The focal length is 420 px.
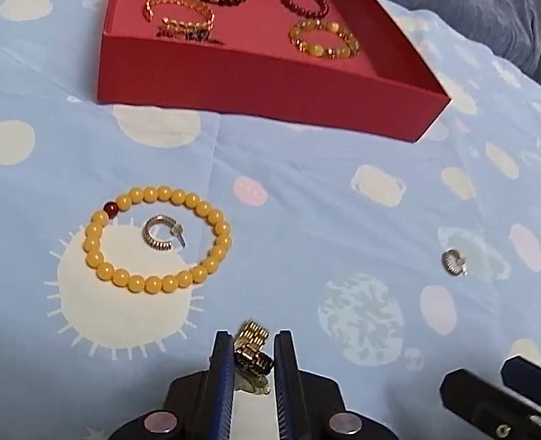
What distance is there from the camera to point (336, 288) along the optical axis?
0.209 metres

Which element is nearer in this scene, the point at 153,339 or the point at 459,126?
the point at 153,339

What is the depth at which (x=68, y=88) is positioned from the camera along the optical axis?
22.1 centimetres

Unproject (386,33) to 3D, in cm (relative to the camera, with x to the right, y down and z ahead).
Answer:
(10.7, -17.2, 34.5)

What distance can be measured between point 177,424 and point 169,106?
0.658ft

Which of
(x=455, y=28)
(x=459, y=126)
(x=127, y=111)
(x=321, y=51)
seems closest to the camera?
(x=127, y=111)

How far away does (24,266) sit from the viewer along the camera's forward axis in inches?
6.16

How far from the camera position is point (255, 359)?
118 millimetres

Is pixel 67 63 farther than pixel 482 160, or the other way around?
pixel 482 160

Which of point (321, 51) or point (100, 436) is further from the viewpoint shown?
point (321, 51)

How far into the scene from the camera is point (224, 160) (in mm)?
230

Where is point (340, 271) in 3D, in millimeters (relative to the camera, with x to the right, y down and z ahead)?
(37, 27, 216)

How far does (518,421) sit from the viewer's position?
0.118 meters

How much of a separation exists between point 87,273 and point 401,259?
172mm

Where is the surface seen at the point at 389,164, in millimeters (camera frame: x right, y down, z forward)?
(84, -40, 284)

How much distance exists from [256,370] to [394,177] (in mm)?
196

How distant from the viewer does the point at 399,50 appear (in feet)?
1.079

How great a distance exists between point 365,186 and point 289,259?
0.084m

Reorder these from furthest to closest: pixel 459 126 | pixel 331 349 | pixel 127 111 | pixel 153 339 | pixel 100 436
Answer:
1. pixel 459 126
2. pixel 127 111
3. pixel 331 349
4. pixel 153 339
5. pixel 100 436

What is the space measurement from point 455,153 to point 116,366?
30.8 cm

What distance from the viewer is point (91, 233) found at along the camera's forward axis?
174mm

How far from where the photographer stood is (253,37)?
320 millimetres

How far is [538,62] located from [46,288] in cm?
148.1
